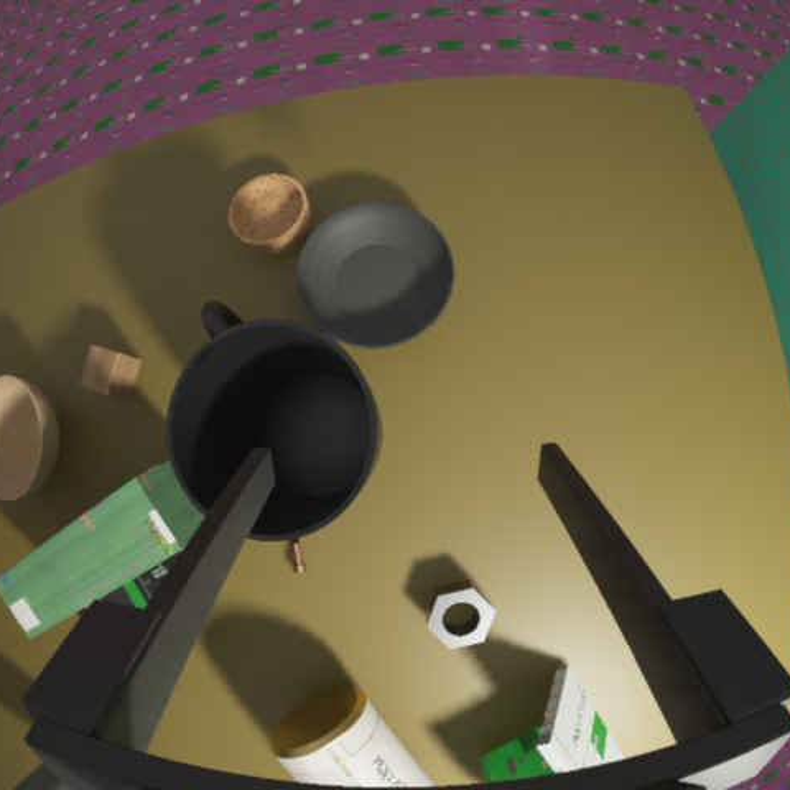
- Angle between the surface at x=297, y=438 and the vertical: 90 deg
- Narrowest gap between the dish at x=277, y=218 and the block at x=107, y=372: 11 centimeters
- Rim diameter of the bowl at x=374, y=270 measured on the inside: 10 centimeters
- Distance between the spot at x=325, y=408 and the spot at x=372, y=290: 8 centimeters
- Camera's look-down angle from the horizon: 84 deg
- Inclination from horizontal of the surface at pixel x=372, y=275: 0 deg
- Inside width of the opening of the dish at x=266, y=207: 5 centimeters
